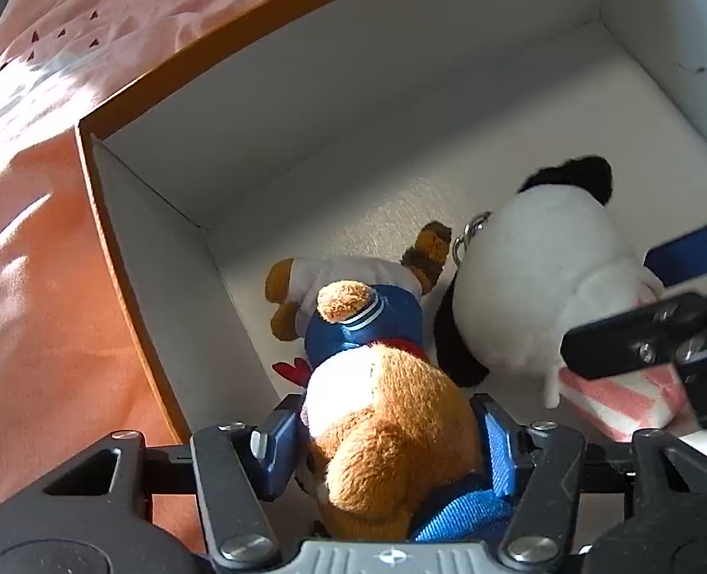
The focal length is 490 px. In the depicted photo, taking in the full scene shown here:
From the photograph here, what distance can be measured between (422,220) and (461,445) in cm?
15.4

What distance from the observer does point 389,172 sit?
0.262 meters

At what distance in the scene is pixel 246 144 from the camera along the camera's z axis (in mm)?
233

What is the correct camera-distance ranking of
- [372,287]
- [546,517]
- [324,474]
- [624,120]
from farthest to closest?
[624,120]
[372,287]
[324,474]
[546,517]

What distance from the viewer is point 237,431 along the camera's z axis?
0.339ft

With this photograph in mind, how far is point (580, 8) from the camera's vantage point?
249mm

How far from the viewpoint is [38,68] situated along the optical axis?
34.9 centimetres

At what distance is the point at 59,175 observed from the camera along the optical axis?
0.221 metres

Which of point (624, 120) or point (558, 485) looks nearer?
point (558, 485)

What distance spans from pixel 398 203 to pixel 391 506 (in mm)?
179

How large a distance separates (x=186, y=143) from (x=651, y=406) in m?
0.216

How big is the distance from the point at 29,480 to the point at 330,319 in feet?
0.415

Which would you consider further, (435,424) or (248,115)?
(248,115)

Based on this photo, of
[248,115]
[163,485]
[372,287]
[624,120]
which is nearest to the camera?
[163,485]

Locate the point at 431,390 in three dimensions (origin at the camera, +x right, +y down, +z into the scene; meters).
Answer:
(0.019, 0.026, 0.121)

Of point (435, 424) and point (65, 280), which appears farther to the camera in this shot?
point (65, 280)

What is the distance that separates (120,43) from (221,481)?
0.347 m

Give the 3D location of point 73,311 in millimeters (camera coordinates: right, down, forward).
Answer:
(-119, 10, 183)

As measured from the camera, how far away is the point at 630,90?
253 millimetres

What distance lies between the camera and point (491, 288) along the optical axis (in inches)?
6.92

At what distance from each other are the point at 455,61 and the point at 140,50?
8.47 inches

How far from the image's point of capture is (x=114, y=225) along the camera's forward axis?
15.7 centimetres

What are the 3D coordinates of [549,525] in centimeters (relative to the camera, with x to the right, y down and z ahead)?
(2.9, 3.7, 6.4)
